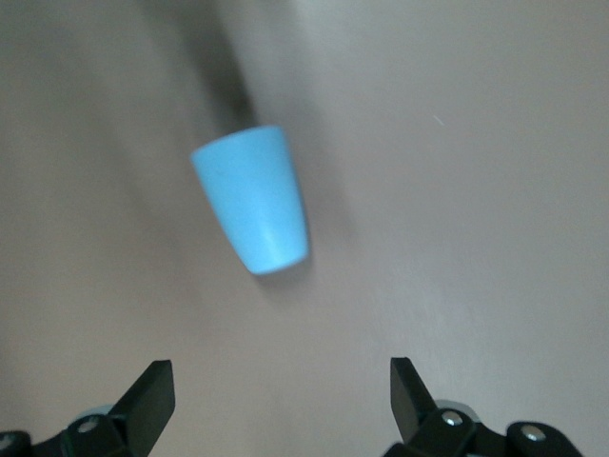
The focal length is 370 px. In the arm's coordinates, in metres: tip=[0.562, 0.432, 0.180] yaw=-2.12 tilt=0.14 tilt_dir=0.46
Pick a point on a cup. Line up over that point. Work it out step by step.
Cup: at (244, 168)
Going straight down, the gripper lands at: (316, 287)
Gap right in the image ≈ -0.050 m
Gap up in the image ≈ 0.102 m
Image right, in the arm's axes = (cos(yaw), sin(yaw)) = (cos(-2.12), sin(-2.12)) = (-0.522, -0.853)
Image up, in the arm's axes = (-sin(yaw), cos(yaw)) = (0.853, -0.522)
Move = gap right * image right + gap up * image up = -0.050 * (-0.522, -0.853) + 0.102 * (0.853, -0.522) = (0.113, -0.011) m
Target = tip + move = (0.562, 0.432) + (0.113, -0.011) = (0.675, 0.421) m
Length of the move = sqrt(0.113^2 + (-0.011)^2) = 0.114 m
Lined up before moving (within 0.02 m)? 0.114 >= 0.02, so no
